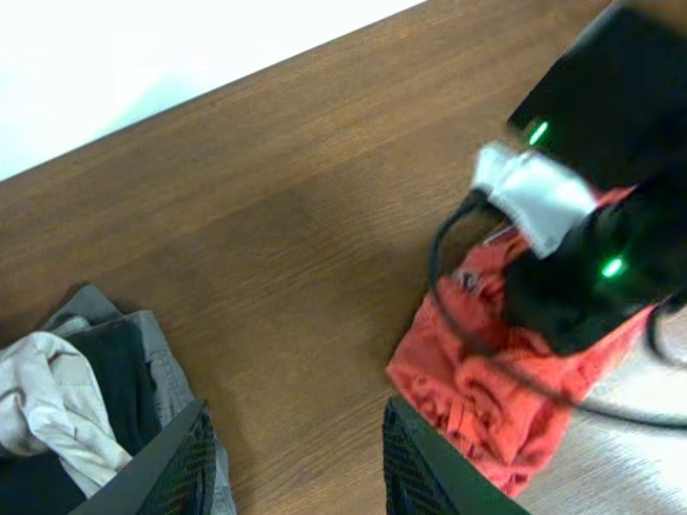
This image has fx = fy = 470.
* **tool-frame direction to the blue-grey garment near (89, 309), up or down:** down
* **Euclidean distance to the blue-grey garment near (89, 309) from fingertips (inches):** 16.6
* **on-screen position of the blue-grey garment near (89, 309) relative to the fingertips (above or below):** above
